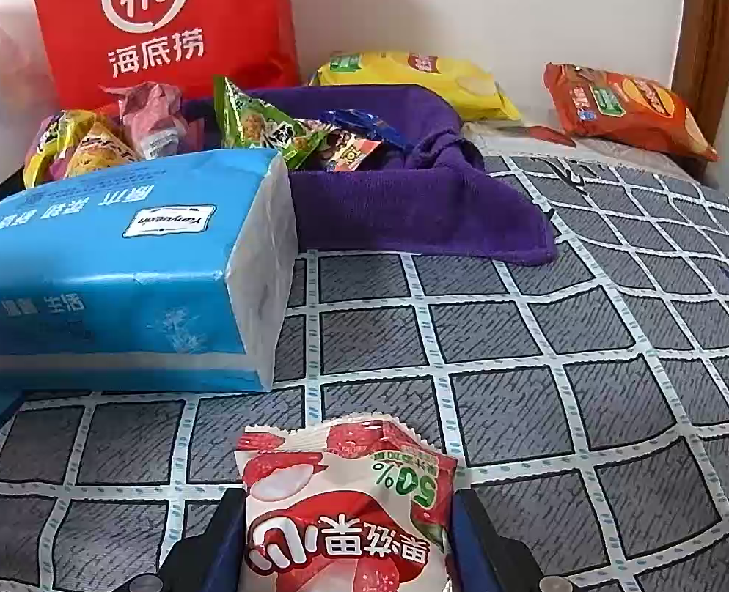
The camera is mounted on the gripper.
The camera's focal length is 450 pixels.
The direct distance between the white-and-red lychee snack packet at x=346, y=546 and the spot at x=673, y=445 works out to 115 millimetres.
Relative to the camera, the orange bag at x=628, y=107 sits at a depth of 378 millimetres.
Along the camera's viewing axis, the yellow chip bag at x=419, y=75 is 375 millimetres out.
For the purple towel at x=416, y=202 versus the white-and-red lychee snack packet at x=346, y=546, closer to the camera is the white-and-red lychee snack packet.
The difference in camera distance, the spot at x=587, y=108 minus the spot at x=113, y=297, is 264 millimetres.
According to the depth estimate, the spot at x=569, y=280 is 190 millimetres from the camera.
